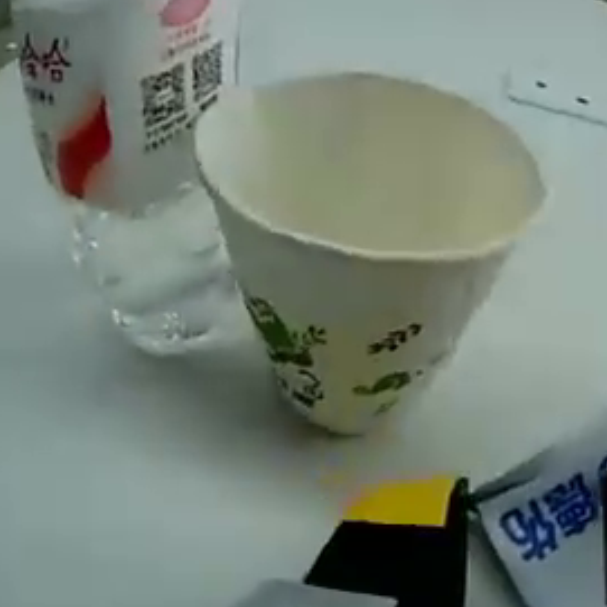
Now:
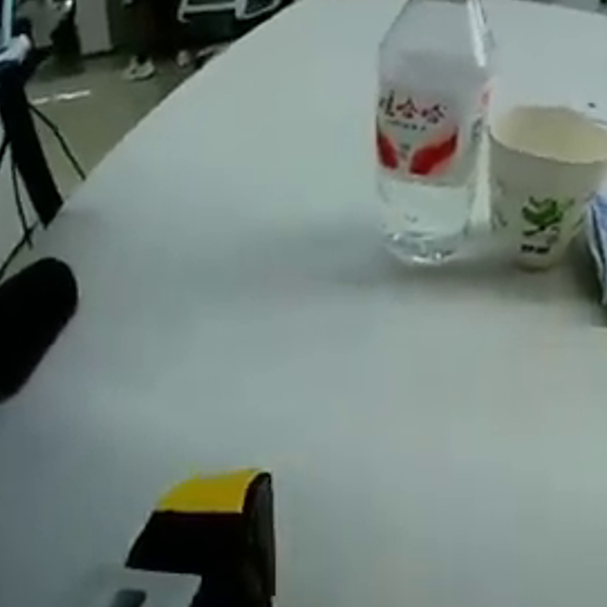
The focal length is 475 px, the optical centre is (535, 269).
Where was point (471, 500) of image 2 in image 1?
out of view
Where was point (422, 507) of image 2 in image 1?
out of view
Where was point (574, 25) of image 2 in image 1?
out of view
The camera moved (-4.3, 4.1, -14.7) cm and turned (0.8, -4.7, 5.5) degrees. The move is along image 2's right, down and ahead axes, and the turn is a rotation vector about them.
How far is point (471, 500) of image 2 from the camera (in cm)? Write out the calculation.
In image 1: out of view, so can't triangulate
Depth by eye ~ 17.8 cm
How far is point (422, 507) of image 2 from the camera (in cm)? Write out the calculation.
In image 1: out of view, so can't triangulate
Depth by eye ~ 17.1 cm
